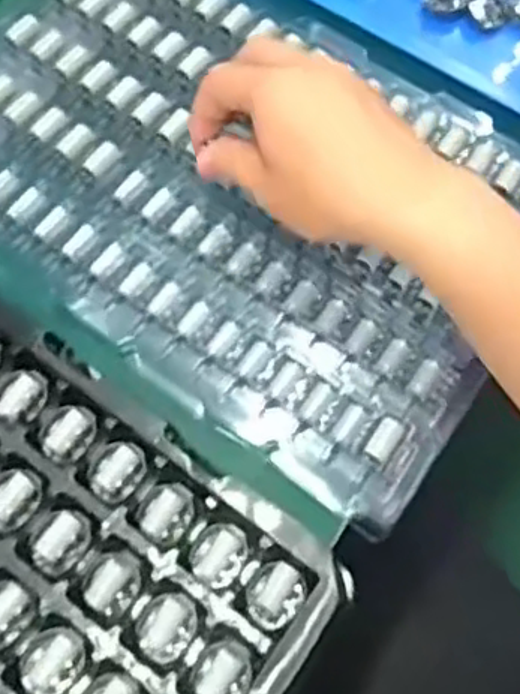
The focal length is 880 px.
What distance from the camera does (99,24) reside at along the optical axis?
0.538 meters

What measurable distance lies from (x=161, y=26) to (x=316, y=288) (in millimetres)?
198

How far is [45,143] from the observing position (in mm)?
504

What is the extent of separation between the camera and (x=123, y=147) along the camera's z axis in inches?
19.81

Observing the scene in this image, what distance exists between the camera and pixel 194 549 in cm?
43.8

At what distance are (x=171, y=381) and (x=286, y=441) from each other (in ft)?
0.220

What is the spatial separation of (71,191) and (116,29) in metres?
0.116

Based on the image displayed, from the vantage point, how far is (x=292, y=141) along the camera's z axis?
1.331ft

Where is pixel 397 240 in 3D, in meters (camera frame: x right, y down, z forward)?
(0.065, -0.051, 0.406)

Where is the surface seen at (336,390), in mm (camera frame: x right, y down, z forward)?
(40, 20, 462)

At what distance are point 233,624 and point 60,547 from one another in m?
0.087

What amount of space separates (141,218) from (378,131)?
0.155 meters

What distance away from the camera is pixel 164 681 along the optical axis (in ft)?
1.378

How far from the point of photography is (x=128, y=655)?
1.395 ft

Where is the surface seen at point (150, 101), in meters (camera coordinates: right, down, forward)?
(-0.065, -0.147, 0.510)

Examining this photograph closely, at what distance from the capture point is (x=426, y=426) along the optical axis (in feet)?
1.475

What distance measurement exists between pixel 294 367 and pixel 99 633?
0.494 ft

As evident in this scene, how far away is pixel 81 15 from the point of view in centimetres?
54.0
